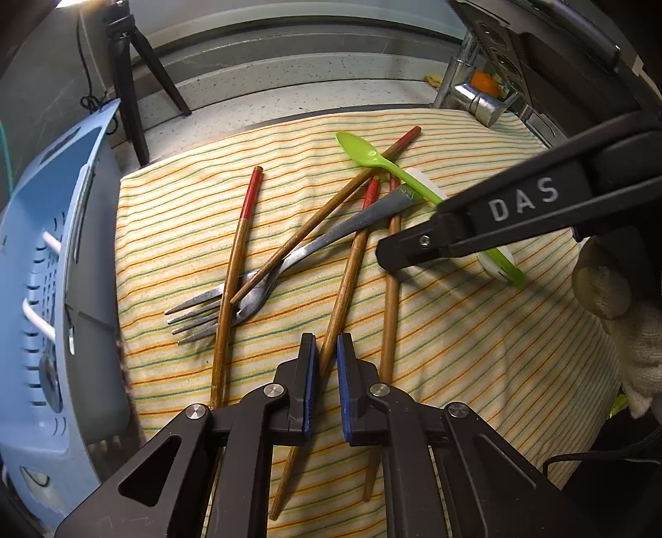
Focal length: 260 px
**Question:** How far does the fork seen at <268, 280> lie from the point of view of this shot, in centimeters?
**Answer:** 13.6 centimeters.

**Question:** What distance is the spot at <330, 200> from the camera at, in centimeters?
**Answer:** 15.5 centimeters.

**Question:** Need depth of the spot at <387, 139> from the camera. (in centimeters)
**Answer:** 19.7 centimeters.

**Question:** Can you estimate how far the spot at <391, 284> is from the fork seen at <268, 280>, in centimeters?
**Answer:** 6.8 centimeters.

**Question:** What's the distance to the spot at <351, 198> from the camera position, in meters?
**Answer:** 0.167 meters.

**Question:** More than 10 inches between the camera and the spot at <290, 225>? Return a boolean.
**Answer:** False

